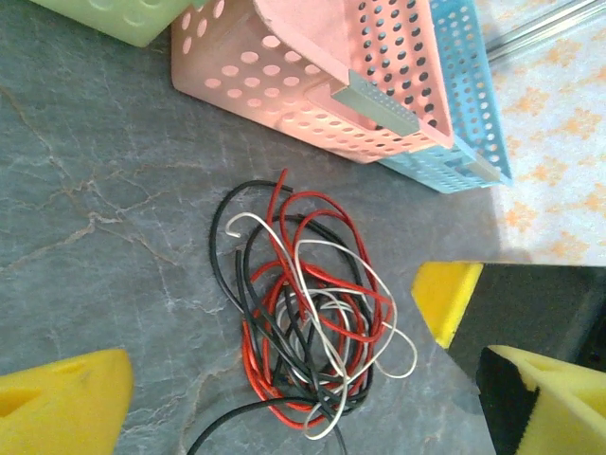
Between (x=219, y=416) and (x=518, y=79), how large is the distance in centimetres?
81.2

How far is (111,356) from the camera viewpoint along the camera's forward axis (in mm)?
86

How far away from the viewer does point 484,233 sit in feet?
1.996

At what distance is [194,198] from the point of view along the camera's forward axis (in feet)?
0.677

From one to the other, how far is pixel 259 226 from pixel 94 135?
10.4 centimetres

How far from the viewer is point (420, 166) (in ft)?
1.239

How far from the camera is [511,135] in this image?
719mm

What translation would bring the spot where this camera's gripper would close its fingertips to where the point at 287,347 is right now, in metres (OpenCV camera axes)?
(-0.007, 0.032, 0.114)

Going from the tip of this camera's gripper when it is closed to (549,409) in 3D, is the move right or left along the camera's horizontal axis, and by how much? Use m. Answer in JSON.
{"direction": "right", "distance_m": 0.045}

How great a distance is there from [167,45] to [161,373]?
17.8 centimetres

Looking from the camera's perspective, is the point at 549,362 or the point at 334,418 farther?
the point at 334,418

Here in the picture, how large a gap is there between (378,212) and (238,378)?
0.212 metres

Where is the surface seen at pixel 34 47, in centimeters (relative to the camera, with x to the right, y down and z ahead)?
(-11.5, -7.9, 16.1)

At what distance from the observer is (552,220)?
0.656 meters

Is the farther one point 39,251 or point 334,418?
point 334,418

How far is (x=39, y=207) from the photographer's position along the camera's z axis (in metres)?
0.150

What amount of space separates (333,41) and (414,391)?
0.335m

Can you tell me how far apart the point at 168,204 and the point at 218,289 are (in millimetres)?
53

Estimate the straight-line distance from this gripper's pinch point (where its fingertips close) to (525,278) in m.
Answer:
0.081

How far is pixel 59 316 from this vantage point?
0.148 metres

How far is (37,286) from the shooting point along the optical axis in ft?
0.473

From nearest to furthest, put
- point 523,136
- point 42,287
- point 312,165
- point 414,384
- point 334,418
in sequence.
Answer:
point 42,287
point 334,418
point 312,165
point 414,384
point 523,136

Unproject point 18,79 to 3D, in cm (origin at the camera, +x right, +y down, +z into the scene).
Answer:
(-11.6, -6.2, 15.4)

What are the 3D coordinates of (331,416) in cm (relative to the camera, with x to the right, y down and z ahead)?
(2.0, 11.4, 22.4)

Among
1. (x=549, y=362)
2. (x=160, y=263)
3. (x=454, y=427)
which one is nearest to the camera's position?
(x=549, y=362)

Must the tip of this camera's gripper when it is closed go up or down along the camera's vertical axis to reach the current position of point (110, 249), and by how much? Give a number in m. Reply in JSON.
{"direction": "up", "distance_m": 0.025}

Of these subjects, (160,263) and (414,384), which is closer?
(160,263)
